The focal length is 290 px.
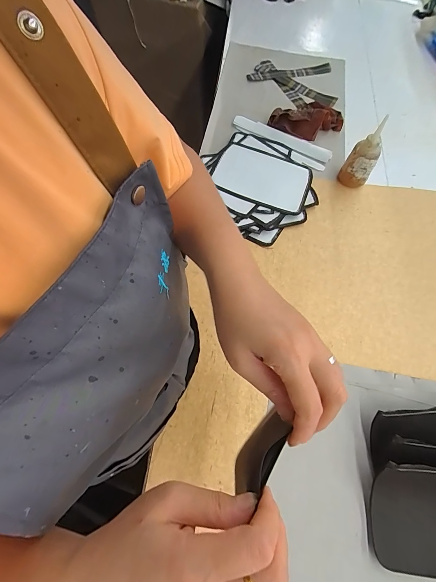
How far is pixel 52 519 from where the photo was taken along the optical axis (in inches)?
8.21

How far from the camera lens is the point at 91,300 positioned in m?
0.179

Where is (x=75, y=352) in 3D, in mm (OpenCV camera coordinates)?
(-88, 38, 182)

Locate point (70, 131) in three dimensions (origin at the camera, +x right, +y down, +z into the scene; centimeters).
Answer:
(-8.4, -9.2, 16.3)

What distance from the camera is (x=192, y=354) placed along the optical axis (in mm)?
469

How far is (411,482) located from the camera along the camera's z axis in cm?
42.7

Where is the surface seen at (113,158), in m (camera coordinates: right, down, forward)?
(-0.068, -0.087, 0.186)

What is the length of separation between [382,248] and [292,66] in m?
0.631

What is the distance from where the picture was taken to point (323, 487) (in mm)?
462

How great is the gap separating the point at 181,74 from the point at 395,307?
122.8 cm

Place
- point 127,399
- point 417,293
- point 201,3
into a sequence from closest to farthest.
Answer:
point 127,399, point 417,293, point 201,3

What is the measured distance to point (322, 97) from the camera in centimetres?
75.5

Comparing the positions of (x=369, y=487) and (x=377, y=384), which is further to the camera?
(x=377, y=384)

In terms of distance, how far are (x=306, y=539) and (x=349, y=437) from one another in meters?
0.160

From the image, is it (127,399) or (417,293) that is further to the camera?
(417,293)

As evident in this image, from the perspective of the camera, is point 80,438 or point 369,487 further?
point 369,487

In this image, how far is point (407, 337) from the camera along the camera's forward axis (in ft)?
1.738

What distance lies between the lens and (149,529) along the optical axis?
172 millimetres

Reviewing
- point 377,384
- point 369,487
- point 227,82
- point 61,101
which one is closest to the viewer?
point 61,101

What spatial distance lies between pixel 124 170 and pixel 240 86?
2.580 ft

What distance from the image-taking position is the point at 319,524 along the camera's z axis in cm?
44.3

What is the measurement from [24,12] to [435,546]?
69.0 cm
